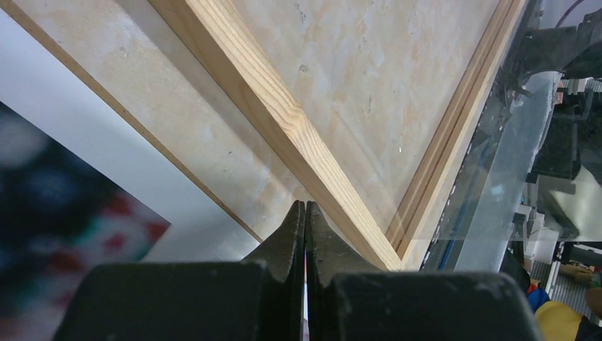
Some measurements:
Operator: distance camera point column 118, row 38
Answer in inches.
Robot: 3.8
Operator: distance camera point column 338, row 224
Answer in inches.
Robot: 8.1
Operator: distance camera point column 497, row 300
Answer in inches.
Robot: 1.2
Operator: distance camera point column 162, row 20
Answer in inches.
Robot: 4.2
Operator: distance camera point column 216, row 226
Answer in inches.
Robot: 5.2
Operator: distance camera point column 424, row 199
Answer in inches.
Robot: 11.0
